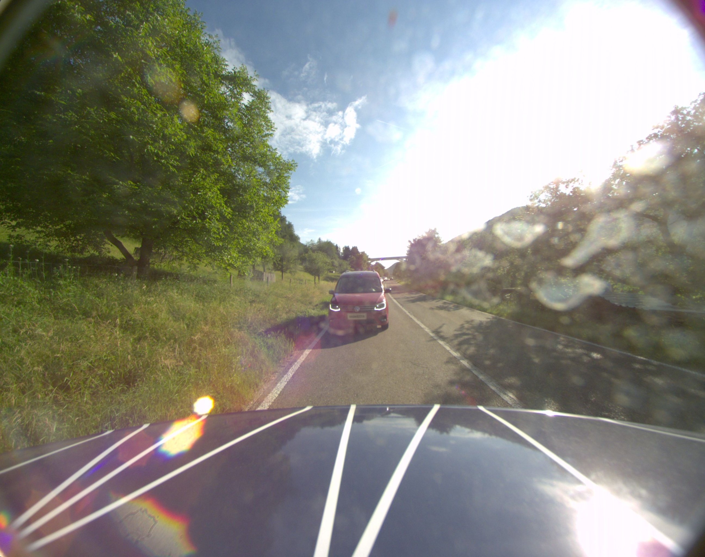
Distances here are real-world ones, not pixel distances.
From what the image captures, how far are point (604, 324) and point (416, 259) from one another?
29422mm

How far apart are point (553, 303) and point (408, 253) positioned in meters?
28.0

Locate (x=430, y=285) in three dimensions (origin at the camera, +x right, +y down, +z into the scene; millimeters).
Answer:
(9680, 486, 31303)

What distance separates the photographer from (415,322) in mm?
8939

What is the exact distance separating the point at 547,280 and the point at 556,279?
874mm

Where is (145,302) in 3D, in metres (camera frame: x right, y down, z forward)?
(-5.55, 0.56, 6.58)

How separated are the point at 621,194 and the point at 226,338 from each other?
1191 centimetres

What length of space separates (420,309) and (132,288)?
36.2 feet

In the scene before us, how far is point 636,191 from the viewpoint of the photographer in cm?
792

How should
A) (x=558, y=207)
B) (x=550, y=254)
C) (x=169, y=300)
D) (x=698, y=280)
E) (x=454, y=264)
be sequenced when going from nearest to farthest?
(x=698, y=280), (x=169, y=300), (x=550, y=254), (x=558, y=207), (x=454, y=264)

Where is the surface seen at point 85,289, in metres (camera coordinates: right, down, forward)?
(-6.54, 0.21, 6.03)

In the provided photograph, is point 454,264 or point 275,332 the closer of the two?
point 275,332

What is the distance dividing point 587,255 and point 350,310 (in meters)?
7.80

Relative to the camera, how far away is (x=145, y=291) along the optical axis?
714 cm

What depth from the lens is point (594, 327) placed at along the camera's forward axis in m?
7.81

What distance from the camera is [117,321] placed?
504 cm

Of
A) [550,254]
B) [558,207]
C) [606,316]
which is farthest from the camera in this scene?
[558,207]

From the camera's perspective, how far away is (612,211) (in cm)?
928

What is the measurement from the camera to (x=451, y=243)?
1423 inches

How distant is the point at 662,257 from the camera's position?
9.86 metres

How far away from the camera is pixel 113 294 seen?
19.3 feet
